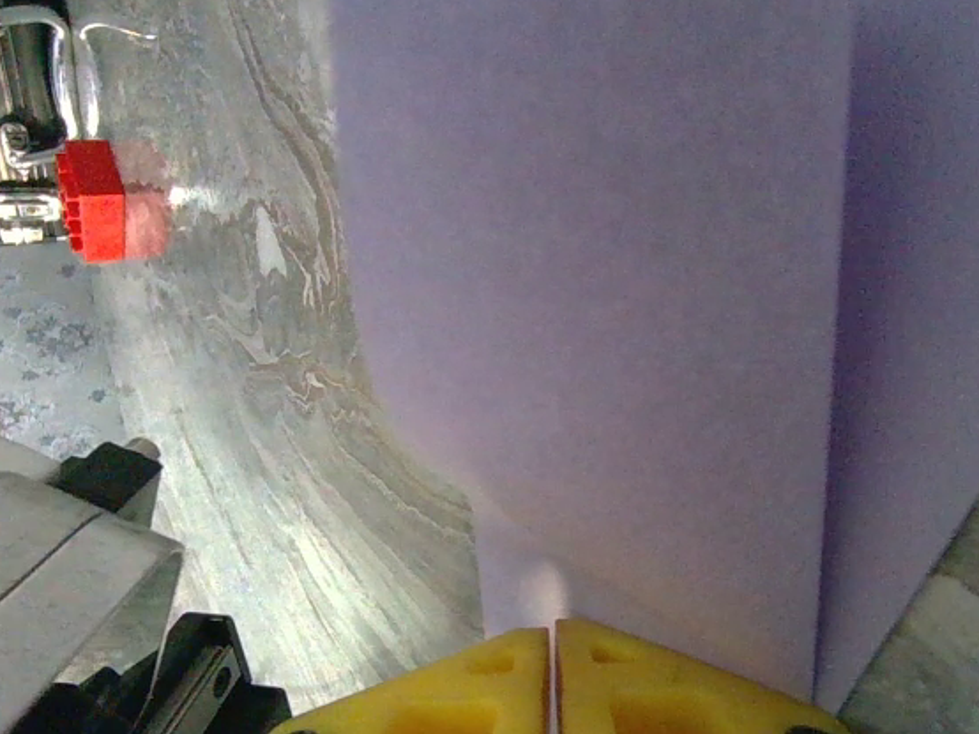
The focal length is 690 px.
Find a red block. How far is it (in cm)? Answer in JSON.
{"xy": [92, 191], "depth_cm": 33.3}
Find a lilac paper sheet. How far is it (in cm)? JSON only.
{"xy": [591, 156], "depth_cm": 7.6}
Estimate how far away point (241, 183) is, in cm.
18.1
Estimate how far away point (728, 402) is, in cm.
6.8
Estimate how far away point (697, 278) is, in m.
0.068
